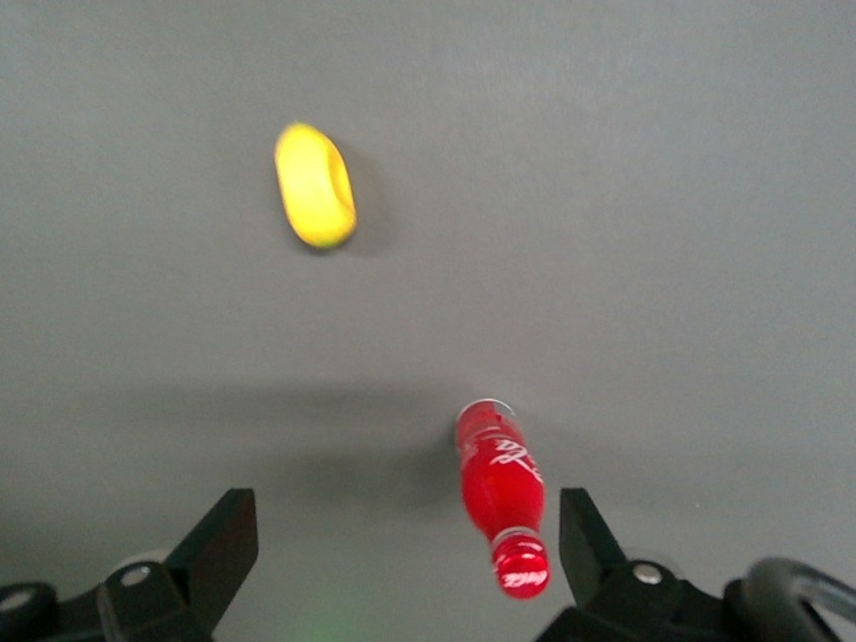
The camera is 0.39 m above the table.
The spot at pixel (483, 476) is 0.12 m above the table.
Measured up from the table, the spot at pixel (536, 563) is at 0.19 m.
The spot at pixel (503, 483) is 0.13 m above the table.
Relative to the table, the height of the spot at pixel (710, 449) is 0.00 m.
